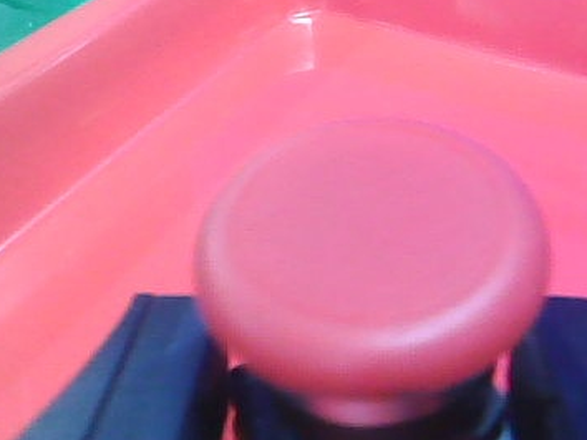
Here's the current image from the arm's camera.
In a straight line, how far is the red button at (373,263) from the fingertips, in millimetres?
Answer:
Distance is 39 mm.
